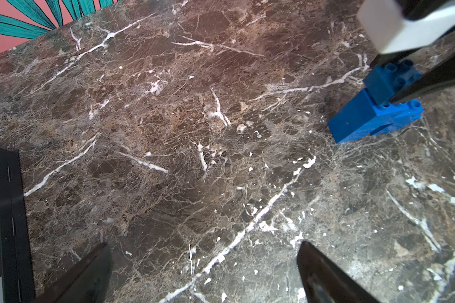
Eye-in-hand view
[request] would 50 millimetres of forward travel leave the gripper short of the square studded brick at column 385, row 82
Return a boolean.
[reply] True
[request] Lateral shift needed to align the end effector with the square studded brick at column 385, row 82? Tell me briefly.
[reply] 167 millimetres right or so.
[request] Using the camera on my hand, how far up or down is the square studded brick at column 385, row 82 from where I point? Tell me briefly.
[reply] Target offset 57 millimetres up.
